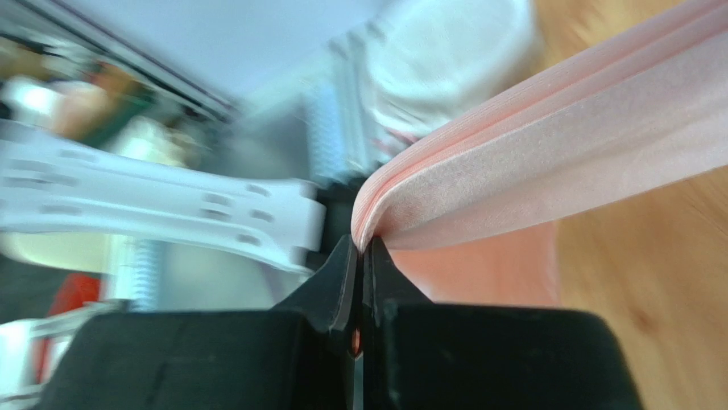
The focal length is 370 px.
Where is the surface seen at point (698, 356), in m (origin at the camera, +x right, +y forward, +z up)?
(0.242, 0.260, -0.109)

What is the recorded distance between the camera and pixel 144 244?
2.237 ft

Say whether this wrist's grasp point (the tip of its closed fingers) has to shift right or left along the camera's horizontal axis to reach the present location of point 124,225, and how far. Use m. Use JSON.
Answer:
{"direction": "left", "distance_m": 0.158}

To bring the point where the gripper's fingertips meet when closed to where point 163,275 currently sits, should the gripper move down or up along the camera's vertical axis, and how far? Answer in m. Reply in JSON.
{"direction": "down", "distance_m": 0.105}

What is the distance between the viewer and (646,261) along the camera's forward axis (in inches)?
11.45

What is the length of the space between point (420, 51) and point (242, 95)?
321 mm

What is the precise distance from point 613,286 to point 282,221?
10.67 inches

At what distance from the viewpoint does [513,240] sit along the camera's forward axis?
0.35 m

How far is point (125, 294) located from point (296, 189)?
0.57 meters

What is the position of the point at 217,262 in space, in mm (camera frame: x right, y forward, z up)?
(-216, 558, -89)

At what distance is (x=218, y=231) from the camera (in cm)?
25.8

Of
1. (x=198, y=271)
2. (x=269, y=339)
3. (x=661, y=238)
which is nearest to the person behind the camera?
(x=269, y=339)

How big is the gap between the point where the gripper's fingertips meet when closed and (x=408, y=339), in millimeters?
117

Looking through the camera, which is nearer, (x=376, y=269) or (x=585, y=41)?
(x=376, y=269)

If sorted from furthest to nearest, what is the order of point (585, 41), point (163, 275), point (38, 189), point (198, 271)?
point (163, 275) → point (198, 271) → point (585, 41) → point (38, 189)

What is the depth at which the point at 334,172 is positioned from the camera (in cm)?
48.3

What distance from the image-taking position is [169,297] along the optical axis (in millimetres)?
593

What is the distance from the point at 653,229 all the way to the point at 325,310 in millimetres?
328

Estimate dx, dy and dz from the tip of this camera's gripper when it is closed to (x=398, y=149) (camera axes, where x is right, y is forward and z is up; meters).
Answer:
(0.045, 0.264, 0.078)

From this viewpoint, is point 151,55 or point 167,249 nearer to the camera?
point 151,55

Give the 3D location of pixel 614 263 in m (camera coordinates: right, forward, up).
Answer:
(0.212, 0.302, -0.049)

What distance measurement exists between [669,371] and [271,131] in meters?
0.54

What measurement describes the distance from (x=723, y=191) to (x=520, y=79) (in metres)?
0.18

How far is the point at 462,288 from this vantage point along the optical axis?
14.22 inches

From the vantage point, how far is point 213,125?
0.65 meters

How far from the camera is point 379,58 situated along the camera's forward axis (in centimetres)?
42.7

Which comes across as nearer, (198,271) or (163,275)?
(198,271)
